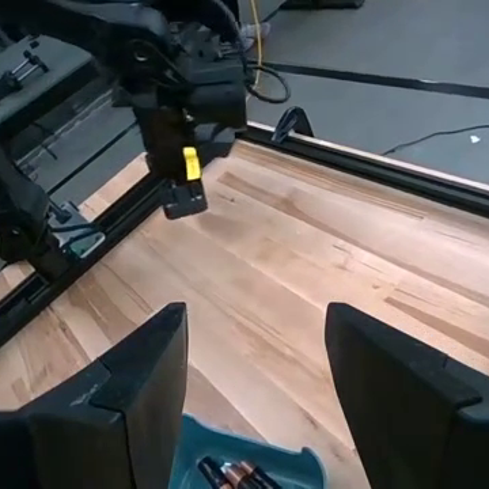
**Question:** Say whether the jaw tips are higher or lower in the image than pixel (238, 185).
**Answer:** lower

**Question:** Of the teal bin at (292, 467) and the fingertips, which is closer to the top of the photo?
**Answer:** the fingertips

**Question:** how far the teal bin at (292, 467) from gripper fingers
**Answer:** 0.306 metres

